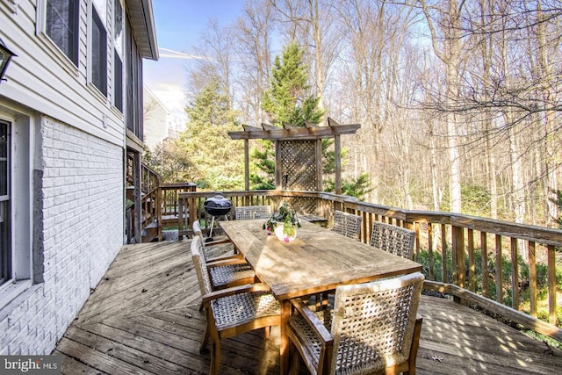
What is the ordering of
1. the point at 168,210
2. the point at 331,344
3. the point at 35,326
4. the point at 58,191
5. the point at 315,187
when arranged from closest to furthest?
the point at 331,344, the point at 35,326, the point at 58,191, the point at 315,187, the point at 168,210

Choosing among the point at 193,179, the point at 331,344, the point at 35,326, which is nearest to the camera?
the point at 331,344

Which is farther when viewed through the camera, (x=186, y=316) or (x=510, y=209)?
(x=510, y=209)

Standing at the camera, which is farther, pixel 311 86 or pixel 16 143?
pixel 311 86

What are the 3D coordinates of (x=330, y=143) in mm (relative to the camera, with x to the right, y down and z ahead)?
(1686, -1492, 9500)

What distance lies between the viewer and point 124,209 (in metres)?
5.51

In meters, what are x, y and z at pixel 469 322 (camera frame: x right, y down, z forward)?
(1.68, 1.21, 2.50)

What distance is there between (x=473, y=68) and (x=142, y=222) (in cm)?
894

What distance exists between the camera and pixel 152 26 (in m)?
6.45

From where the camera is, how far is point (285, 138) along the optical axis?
659cm

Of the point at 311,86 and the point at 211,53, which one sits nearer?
the point at 311,86

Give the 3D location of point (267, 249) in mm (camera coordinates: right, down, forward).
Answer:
(-114, 522, 2340)

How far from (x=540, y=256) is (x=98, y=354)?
902 cm

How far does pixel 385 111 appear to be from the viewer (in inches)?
407

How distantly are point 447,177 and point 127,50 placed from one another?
392 inches

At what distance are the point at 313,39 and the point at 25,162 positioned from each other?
11.9m

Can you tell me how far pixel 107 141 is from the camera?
4301 mm

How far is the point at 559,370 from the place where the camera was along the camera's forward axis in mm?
1869

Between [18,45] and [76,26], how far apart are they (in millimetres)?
1531

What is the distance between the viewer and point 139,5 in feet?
18.9

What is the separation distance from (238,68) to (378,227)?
14.1 metres

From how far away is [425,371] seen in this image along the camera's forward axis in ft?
6.14

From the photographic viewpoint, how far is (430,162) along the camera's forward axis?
934 centimetres
